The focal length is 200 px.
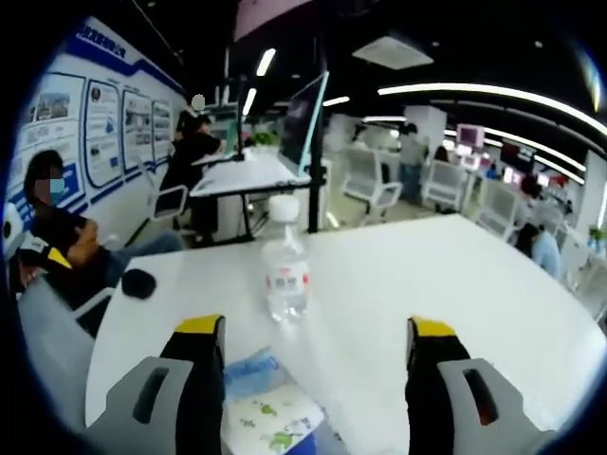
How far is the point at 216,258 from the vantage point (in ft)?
1.315

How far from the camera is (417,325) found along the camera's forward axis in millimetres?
88

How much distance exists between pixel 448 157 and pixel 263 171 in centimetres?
280.2

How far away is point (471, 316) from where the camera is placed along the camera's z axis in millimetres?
261

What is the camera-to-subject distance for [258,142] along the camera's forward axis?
2.571m

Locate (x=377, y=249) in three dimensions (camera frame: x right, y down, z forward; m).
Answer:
(0.155, 0.046, 0.467)

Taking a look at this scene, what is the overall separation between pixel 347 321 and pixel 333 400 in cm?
12.8

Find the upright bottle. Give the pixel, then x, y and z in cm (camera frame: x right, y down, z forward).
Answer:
(285, 274), at (-3.1, 5.0, 22.4)

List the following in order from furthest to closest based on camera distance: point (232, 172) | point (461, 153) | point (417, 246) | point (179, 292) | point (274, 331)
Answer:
point (461, 153)
point (232, 172)
point (417, 246)
point (179, 292)
point (274, 331)

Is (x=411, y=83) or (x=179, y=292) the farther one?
(x=411, y=83)

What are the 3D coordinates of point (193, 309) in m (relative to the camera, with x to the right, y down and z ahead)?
(-0.194, 0.129, 0.270)

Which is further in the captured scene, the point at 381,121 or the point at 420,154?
the point at 381,121

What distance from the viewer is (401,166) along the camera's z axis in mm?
3000

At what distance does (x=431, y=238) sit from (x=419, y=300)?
28.5cm

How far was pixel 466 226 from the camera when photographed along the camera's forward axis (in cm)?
63.5

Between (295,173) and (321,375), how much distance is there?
39.9 centimetres

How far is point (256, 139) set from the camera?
255.7 centimetres

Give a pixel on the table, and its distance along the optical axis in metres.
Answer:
(454, 274), 0.375 metres

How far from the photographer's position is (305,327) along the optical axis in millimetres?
268
